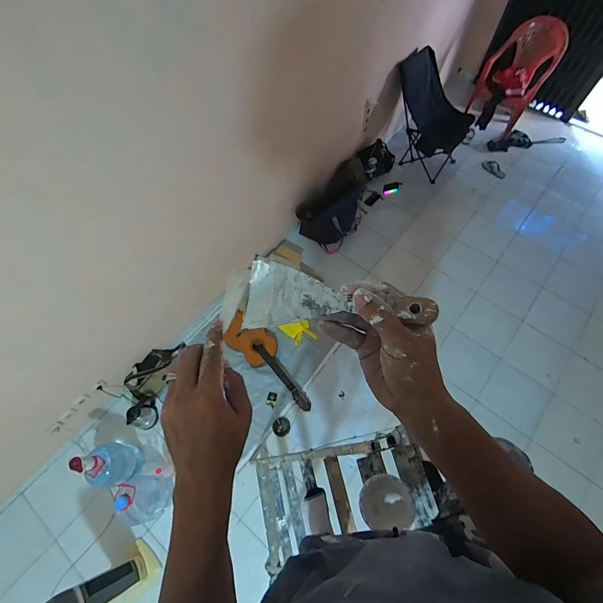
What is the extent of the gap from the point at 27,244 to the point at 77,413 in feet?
3.602

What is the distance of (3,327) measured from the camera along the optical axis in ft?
5.687

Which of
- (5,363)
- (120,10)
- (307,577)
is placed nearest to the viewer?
(307,577)

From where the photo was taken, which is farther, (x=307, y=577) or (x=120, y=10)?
(x=120, y=10)

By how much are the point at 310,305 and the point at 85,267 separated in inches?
85.95

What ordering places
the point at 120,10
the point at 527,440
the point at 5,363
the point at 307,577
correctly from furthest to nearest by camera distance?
the point at 527,440 → the point at 5,363 → the point at 120,10 → the point at 307,577

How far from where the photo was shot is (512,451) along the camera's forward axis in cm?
72.5

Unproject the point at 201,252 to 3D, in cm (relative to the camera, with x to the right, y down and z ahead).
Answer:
(-75.0, -37.0, 250.4)

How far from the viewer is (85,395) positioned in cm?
215.0

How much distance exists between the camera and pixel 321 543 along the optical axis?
53.7 cm

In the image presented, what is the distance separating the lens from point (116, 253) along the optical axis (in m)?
2.131

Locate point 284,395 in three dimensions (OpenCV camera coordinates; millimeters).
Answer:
(-124, 696, 2462)

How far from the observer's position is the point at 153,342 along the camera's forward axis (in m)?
2.423

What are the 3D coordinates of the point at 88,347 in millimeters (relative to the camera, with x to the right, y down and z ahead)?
(-1365, 294, 2142)

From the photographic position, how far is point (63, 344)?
202.1 centimetres

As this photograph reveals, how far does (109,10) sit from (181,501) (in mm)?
2104

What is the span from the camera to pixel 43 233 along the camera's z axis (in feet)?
5.851

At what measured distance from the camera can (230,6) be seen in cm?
167.2

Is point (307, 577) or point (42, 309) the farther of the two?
point (42, 309)

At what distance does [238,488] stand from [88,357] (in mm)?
1288

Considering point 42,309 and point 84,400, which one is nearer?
point 42,309

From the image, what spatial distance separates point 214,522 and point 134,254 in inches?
86.87

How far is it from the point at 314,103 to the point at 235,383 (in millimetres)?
2363
